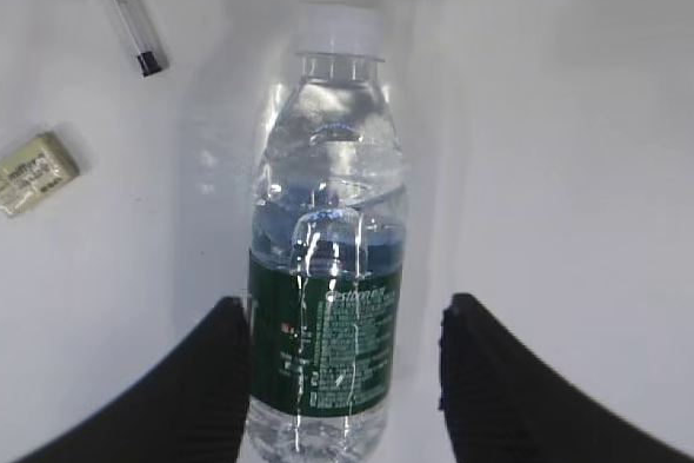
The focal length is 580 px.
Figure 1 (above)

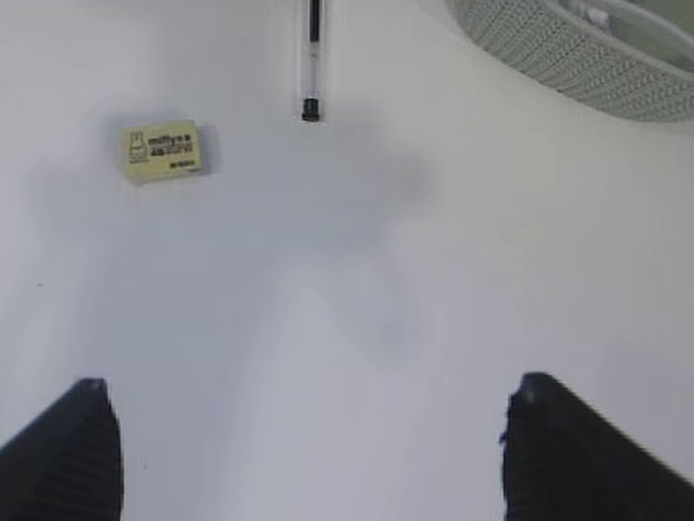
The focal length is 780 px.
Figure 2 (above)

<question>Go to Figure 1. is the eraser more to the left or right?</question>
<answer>left</answer>
